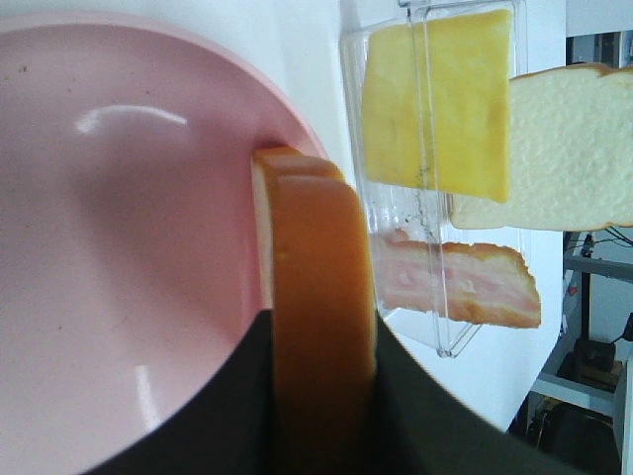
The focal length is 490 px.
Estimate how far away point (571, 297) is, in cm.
340.2
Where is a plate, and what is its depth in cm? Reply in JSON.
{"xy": [135, 121], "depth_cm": 16.5}
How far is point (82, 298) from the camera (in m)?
0.161
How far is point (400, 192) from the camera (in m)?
0.258
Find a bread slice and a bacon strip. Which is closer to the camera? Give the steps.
Bread slice: at (572, 111), depth ≈ 28.9 cm
Bacon strip: at (491, 287), depth ≈ 23.6 cm
Compare the depths: 23.6 < 28.9
Closer to the camera: bacon strip
